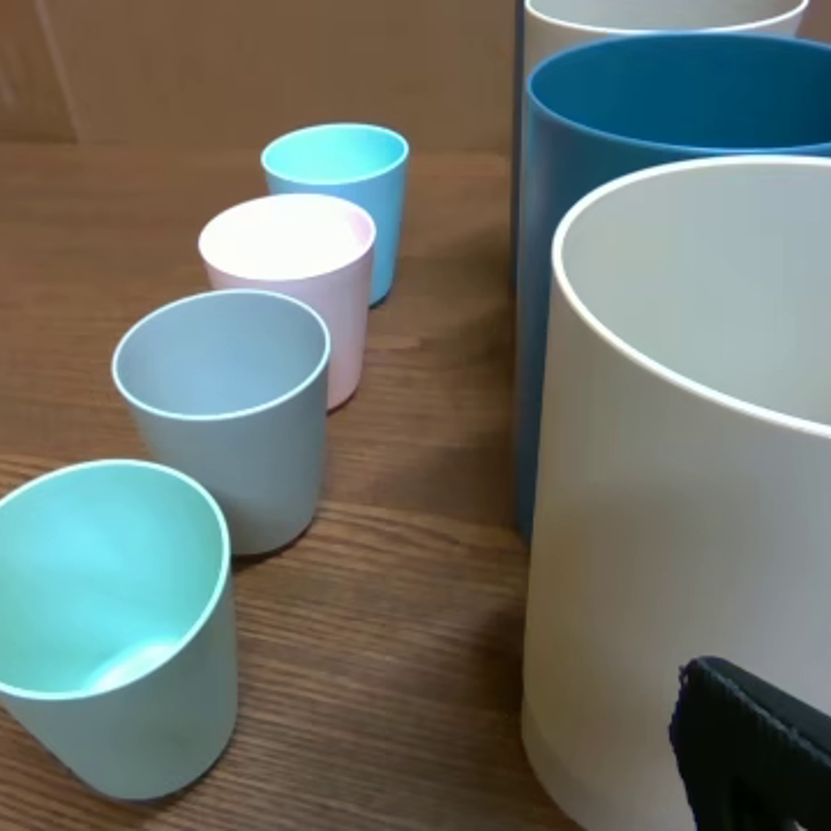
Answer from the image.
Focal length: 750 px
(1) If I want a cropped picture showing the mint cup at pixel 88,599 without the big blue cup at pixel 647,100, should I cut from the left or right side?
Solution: right
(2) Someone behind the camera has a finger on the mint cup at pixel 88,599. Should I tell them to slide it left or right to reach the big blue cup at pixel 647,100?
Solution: right
